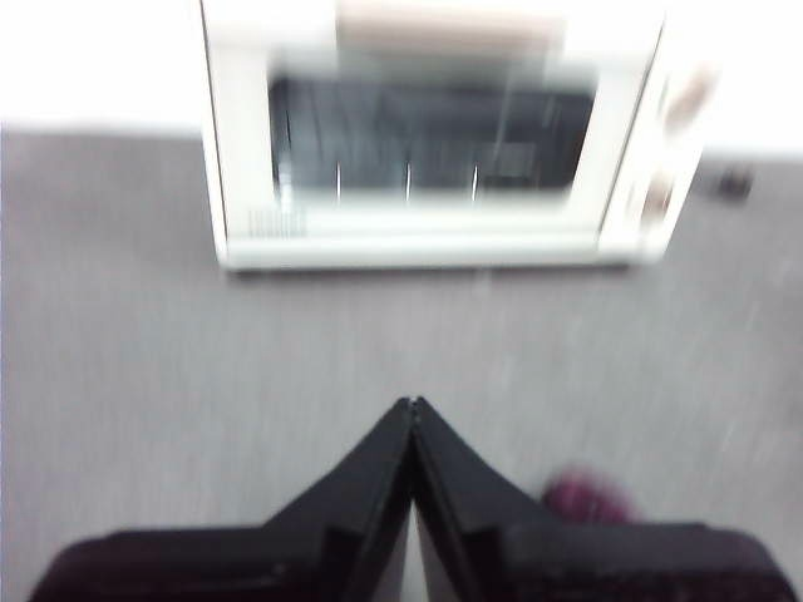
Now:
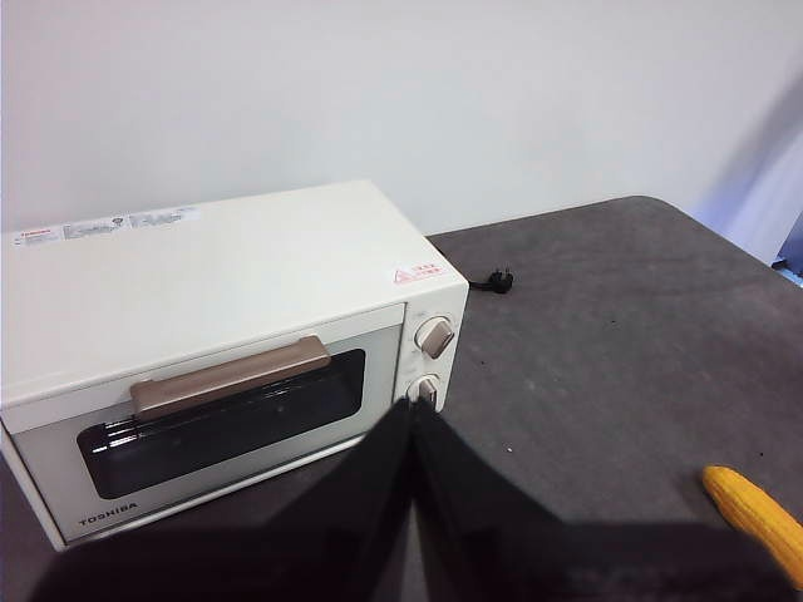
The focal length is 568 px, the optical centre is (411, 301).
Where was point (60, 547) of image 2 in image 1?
[223, 253]
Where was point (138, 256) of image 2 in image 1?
out of view
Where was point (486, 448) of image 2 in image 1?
[717, 305]
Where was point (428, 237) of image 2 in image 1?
hidden
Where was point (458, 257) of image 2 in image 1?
hidden
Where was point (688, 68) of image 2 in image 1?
out of view
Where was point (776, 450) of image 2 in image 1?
out of view
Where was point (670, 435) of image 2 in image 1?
out of view
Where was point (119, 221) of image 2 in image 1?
out of view
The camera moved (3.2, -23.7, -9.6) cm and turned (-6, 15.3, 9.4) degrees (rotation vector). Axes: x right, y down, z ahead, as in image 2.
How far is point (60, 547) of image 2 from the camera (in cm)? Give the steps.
Same point in image 1: (223, 253)
Lens distortion: small
Corrected for the turn = (223, 253) rotated by (6, -15.3, -9.4) degrees = (18, 231)
Parallax in y = 231 − 547 = -316 px
Pixels from centre = 231 − 301 = -70 px
Depth = (focal length × move down − pixels from centre × move ahead) ÷ parallax = (568 × (-23.7) − (-70) × (-9.6)) ÷ (-316) = (-13461.6 − 672) ÷ (-316) = -14133.6 ÷ (-316) = 44.7 cm
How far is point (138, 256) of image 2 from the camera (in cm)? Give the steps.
Same point in image 1: out of view, so can't triangulate
Depth ≈ 47.6 cm
